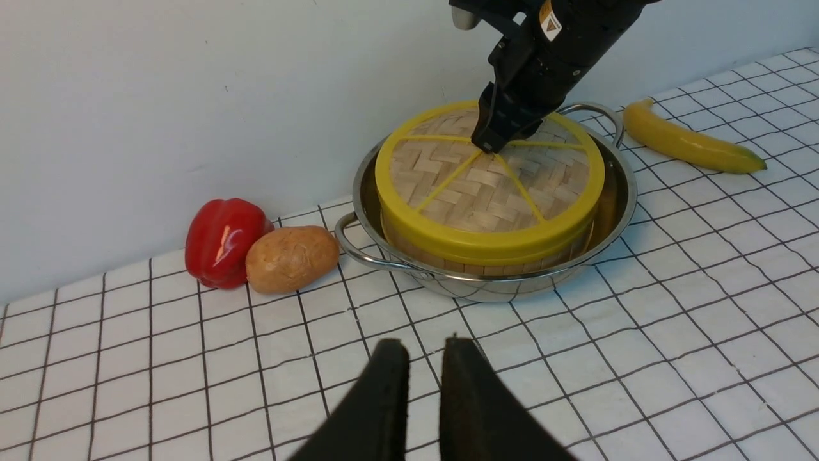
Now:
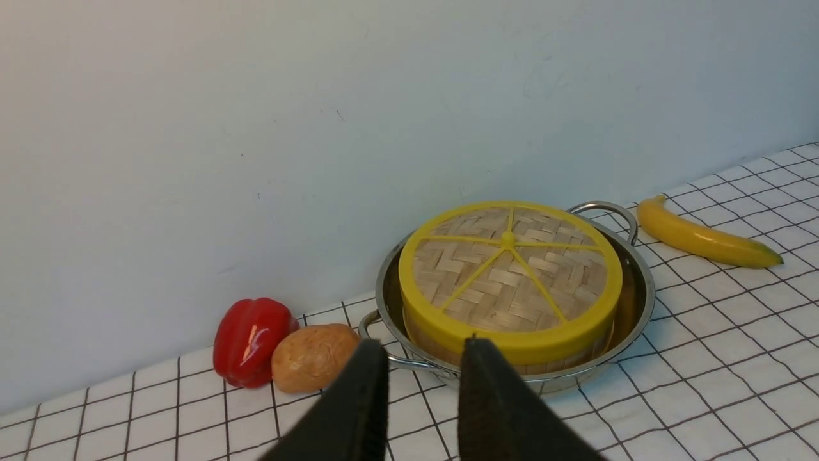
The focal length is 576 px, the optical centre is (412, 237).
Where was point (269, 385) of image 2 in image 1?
[244, 286]
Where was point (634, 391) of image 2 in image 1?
[609, 293]
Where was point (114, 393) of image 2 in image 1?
[84, 293]
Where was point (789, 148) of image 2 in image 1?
[783, 53]
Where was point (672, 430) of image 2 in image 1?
[644, 329]
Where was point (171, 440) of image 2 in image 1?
[145, 339]
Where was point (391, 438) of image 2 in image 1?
[367, 337]
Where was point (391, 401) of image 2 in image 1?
[369, 302]
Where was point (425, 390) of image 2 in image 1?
[402, 292]
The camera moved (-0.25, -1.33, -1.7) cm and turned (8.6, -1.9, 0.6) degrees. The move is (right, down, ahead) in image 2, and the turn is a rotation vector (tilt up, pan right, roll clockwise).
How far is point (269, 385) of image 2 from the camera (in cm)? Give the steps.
Same point in image 1: (244, 286)
Lens distortion: small
Corrected for the turn = (244, 286) rotated by (-8.6, 1.9, -0.6) degrees = (262, 376)
Parallax in y = 376 - 385 = -9 px, too small to triangulate
Estimated depth ~ 59.2 cm
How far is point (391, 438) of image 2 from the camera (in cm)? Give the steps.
Same point in image 1: (367, 337)
Lens distortion: small
Corrected for the turn = (367, 337) rotated by (-8.6, 1.9, -0.6) degrees = (386, 429)
Parallax in y = 429 - 438 = -9 px, too small to triangulate
Estimated depth ~ 52.3 cm
